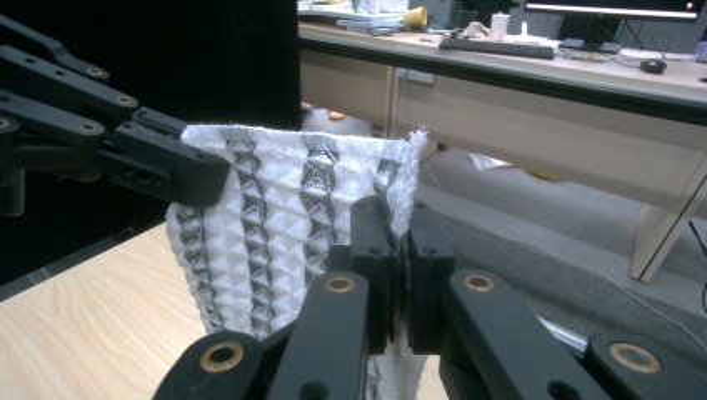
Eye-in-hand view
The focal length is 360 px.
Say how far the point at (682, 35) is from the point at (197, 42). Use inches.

88.2 in

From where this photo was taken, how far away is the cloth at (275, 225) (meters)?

0.133 m

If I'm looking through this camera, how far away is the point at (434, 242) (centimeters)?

7.7 cm

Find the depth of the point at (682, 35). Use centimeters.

177.8 cm

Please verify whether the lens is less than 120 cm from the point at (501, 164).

no

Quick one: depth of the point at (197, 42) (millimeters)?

1241 mm

